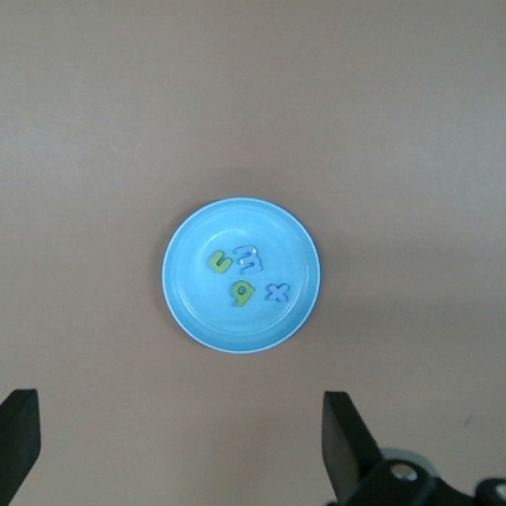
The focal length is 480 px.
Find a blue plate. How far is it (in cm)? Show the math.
Location: (241, 266)
Endpoints: (163, 275), (319, 275)
Span in the image = 319 - 163 = 156 px
Physical span ≈ 19.9 cm
Distance = focal length × physical span / span in the image = 480 × 19.9 / 156 = 61.2 cm
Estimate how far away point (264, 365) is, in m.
0.647
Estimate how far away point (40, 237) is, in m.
0.625
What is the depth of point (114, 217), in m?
0.625
